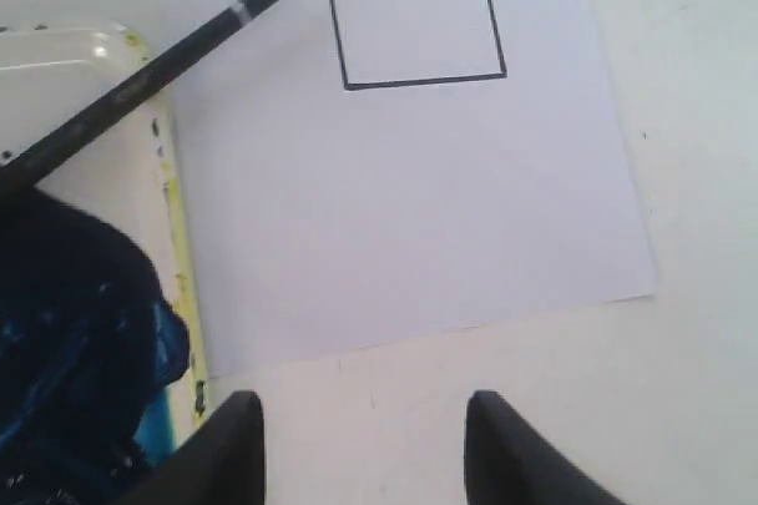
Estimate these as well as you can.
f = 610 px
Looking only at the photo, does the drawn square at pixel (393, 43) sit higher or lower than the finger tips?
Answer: higher
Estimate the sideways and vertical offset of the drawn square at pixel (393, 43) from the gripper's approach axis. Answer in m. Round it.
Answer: right: 0.02 m, up: 0.07 m
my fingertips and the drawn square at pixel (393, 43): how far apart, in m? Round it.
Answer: approximately 0.23 m
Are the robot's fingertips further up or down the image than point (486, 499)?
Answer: up
